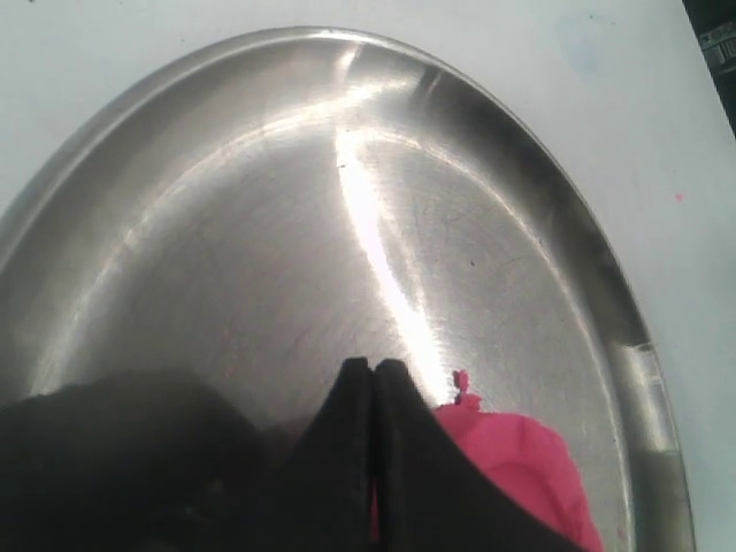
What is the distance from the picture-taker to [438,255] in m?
0.184

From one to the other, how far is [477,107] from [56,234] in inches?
5.83

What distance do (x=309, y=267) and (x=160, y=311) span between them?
42 mm

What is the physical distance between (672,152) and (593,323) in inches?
8.66

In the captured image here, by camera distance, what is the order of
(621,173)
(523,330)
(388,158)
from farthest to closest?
(621,173)
(523,330)
(388,158)

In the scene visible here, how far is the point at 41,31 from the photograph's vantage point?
115 millimetres

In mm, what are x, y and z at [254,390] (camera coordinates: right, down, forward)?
(-24, 31, 126)

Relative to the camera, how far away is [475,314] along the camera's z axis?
18.8cm

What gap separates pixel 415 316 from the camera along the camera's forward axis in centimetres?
16.8

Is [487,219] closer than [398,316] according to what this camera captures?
No

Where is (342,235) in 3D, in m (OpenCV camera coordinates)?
(-0.006, -0.004, 0.157)

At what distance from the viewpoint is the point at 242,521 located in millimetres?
64

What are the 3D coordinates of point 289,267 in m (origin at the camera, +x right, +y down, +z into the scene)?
(-0.019, 0.004, 0.141)

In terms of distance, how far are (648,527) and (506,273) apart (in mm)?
112

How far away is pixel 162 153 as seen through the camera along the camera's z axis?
0.119m

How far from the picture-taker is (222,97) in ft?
0.433

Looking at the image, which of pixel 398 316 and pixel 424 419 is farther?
pixel 398 316

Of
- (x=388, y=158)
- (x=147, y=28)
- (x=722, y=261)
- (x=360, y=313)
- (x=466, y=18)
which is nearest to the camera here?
(x=147, y=28)

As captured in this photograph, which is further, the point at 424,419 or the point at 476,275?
the point at 476,275

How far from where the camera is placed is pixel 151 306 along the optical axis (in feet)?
0.373

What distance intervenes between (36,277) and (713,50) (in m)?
3.362

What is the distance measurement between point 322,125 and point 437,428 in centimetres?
9.9

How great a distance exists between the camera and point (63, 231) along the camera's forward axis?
0.333 feet
